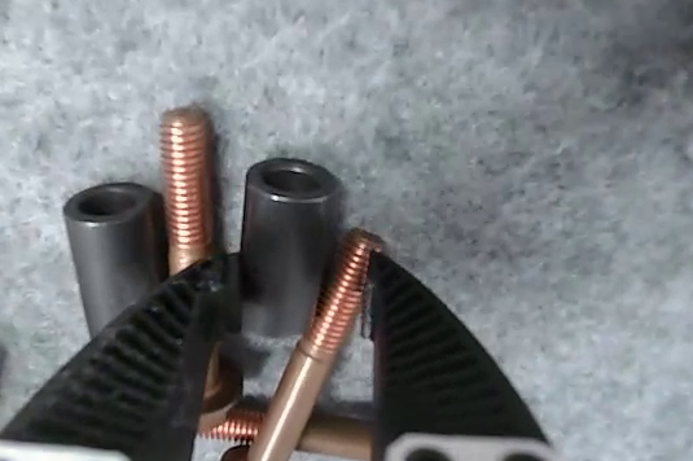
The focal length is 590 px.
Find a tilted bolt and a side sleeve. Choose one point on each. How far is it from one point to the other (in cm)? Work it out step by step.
Tilted bolt: at (324, 325), depth ≈ 12.6 cm
Side sleeve: at (114, 246), depth ≈ 11.2 cm
Offset across the image ≈ 4.5 cm
Depth offset = 12.6 - 11.2 = 1.4 cm
Distance = √(offset across the image² + depth offset²) = √(4.5² + 1.4²) = 4.7 cm
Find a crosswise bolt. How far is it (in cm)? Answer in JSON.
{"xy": [266, 424], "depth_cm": 13.6}
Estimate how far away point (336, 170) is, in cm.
11.9
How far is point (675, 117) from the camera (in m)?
0.111
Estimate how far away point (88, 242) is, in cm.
11.2
